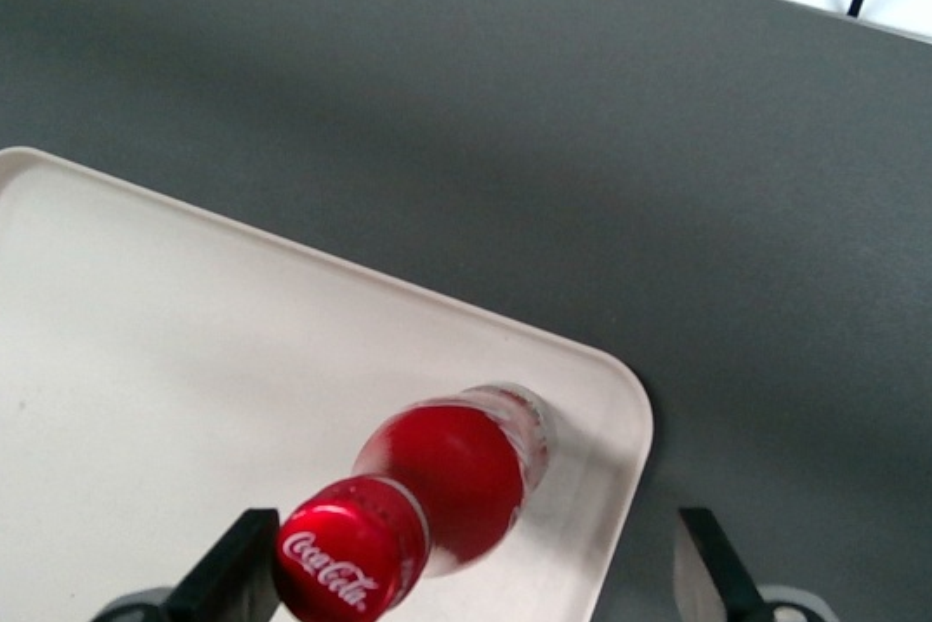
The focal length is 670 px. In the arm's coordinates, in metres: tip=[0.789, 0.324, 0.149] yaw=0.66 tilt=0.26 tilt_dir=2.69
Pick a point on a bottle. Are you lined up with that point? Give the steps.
Bottle: at (441, 482)
Where the gripper would land: (491, 495)
Gap right in the image ≈ -0.012 m
Gap up in the image ≈ 0.006 m
Image right, in the arm's axes = (cos(yaw), sin(yaw)) = (cos(0.66), sin(0.66)) = (0.790, 0.613)
Image up, in the arm's axes = (-sin(yaw), cos(yaw)) = (-0.613, 0.790)
Move = gap right × image right + gap up × image up = -0.012 × (0.790, 0.613) + 0.006 × (-0.613, 0.790) = (-0.013, -0.003) m
Target = tip + move = (0.789, 0.324) + (-0.013, -0.003) = (0.776, 0.321) m
Length of the move = √((-0.013)² + (-0.003)²) = 0.013 m
Lined up (within 0.02 m)? 0.013 < 0.02, so yes
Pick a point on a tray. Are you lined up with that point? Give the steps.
Tray: at (167, 367)
Where the gripper would land: (491, 495)
Gap right in the image ≈ -0.185 m
Gap up in the image ≈ 0.037 m
Image right, in the arm's axes = (cos(yaw), sin(yaw)) = (cos(0.66), sin(0.66)) = (0.790, 0.613)
Image up, in the arm's axes = (-sin(yaw), cos(yaw)) = (-0.613, 0.790)
Move = gap right × image right + gap up × image up = -0.185 × (0.790, 0.613) + 0.037 × (-0.613, 0.790) = (-0.169, -0.084) m
Target = tip + move = (0.789, 0.324) + (-0.169, -0.084) = (0.620, 0.240) m
Length of the move = √((-0.169)² + (-0.084)²) = 0.189 m
Lined up (within 0.02 m)? 0.189 ≥ 0.02, so no
